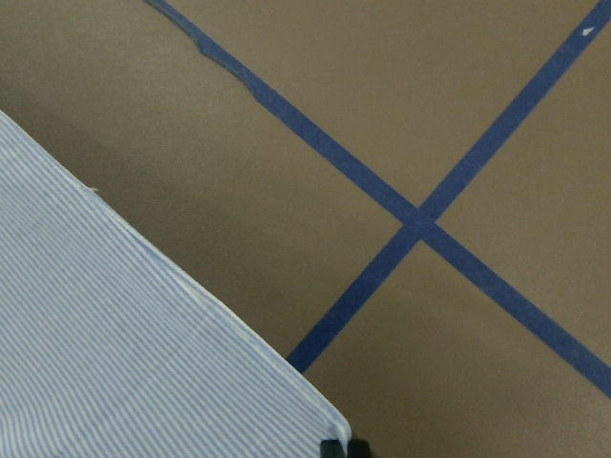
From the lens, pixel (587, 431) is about 18.2 centimeters away.
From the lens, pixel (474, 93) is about 21.4 centimeters away.
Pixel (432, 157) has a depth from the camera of 20.9 centimeters.
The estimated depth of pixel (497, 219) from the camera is 20.1 centimeters.
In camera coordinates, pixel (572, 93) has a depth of 21.0 centimeters.
